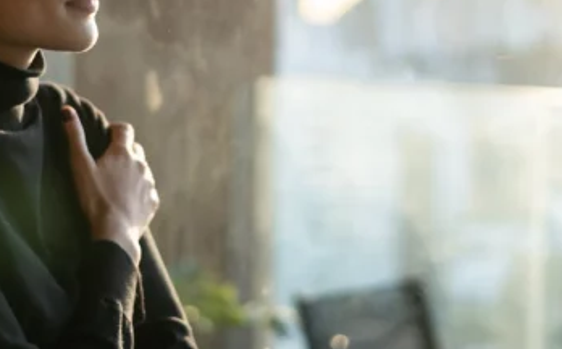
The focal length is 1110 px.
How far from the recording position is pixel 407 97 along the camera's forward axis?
2.87m

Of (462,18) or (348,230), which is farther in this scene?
(348,230)

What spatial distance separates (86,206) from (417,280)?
79.9 inches

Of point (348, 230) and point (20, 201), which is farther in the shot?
point (348, 230)

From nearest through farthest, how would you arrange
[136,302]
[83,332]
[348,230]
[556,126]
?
[83,332]
[136,302]
[556,126]
[348,230]

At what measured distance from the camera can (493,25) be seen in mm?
2565

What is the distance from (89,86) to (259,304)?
3.47ft

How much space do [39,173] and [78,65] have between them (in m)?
1.21

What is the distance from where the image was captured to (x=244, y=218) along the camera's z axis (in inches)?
122

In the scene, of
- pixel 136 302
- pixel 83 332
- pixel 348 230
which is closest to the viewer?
pixel 83 332

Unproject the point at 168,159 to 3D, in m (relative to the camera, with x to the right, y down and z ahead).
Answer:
(-0.26, -0.04, 2.57)

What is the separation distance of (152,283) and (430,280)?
189 cm

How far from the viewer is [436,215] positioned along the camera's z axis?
2.98 metres

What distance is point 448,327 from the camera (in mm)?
3010

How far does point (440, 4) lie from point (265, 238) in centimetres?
89

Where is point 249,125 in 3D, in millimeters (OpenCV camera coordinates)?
(-86, -135, 3037)

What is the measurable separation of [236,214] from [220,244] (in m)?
0.12

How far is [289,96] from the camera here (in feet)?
10.0

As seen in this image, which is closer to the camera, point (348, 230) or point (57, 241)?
point (57, 241)

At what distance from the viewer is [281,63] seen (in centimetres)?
296

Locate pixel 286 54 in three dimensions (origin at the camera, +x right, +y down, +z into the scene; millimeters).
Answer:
(15, -318, 2935)

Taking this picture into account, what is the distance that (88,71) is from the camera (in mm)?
2333

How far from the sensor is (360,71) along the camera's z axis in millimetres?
2875
